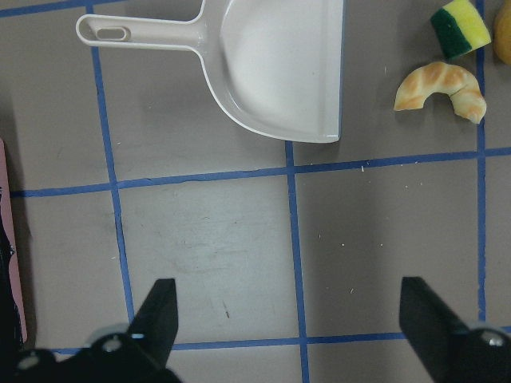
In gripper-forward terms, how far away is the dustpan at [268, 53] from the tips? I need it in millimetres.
around 341 mm
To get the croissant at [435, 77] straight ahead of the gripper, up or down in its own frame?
up
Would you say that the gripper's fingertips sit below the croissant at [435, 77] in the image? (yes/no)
yes
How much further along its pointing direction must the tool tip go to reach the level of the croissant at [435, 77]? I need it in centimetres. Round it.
around 30 cm
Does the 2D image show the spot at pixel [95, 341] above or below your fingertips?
below
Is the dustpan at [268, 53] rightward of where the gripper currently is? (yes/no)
no
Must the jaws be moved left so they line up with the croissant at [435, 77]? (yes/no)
no
